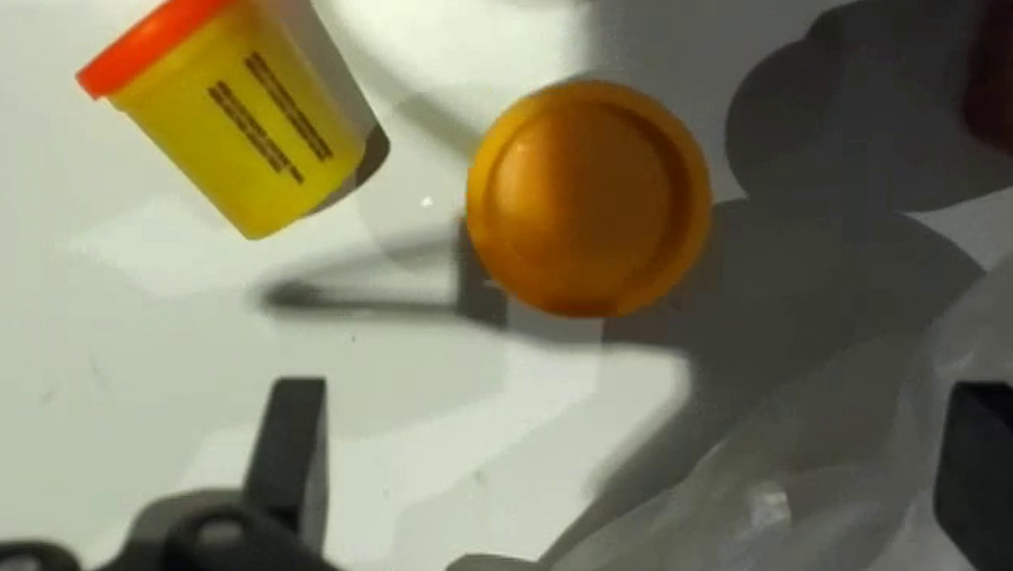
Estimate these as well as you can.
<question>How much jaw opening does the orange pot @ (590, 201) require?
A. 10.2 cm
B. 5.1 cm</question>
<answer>B. 5.1 cm</answer>
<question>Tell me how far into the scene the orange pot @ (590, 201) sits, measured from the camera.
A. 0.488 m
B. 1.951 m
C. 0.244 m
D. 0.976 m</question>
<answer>C. 0.244 m</answer>
